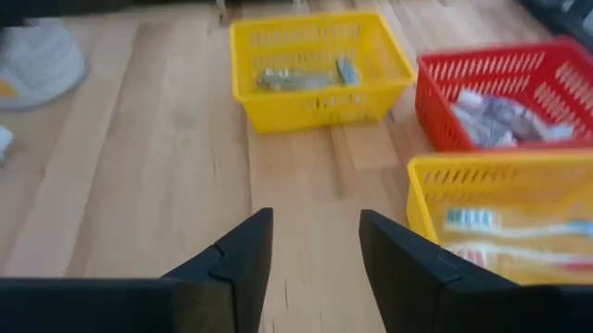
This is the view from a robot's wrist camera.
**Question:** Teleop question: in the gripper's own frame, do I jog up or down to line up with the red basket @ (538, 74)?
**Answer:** Move up.

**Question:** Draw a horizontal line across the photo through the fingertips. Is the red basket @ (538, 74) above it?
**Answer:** Yes.

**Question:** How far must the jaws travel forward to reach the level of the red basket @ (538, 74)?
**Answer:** The red basket @ (538, 74) is 22 centimeters ahead.

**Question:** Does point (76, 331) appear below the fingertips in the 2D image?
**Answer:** Yes.

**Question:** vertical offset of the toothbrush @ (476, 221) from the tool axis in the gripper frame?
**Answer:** Move 5 centimeters down.

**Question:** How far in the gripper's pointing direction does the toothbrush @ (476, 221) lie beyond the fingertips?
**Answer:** Looks like 9 centimeters.

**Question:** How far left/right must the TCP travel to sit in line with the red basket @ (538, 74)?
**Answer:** About 23 centimeters right, I think.

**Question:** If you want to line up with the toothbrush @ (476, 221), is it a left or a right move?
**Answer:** Going by the photo, right.

